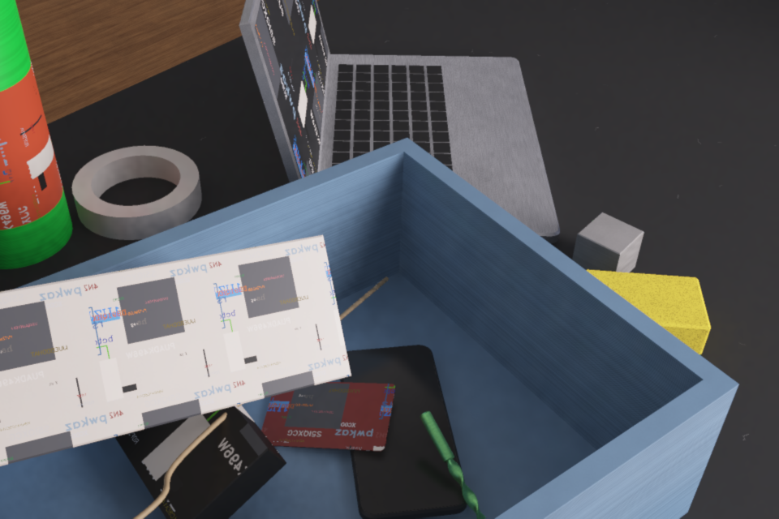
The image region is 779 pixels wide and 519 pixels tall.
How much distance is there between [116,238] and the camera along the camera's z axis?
2.530ft

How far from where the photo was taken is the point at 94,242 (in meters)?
0.768

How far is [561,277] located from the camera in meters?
0.572

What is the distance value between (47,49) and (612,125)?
2030 millimetres

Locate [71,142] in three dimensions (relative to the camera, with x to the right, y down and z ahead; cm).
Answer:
(-30.7, -11.3, 88.2)

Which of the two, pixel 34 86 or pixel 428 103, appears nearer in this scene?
pixel 34 86

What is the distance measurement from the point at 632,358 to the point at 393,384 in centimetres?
16.6

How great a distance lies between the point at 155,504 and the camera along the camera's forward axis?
0.489 m

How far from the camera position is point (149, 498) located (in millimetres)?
573

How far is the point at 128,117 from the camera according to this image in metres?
0.920

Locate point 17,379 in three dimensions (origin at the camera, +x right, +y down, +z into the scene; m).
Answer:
(-0.144, 0.046, 0.353)

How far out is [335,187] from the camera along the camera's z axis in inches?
25.40

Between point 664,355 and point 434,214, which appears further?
point 434,214

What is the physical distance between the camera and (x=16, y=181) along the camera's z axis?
27.38 inches

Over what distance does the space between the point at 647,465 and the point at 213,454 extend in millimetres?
250

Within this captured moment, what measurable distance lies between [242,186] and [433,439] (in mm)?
353

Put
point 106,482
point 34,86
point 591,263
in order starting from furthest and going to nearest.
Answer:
1. point 591,263
2. point 34,86
3. point 106,482
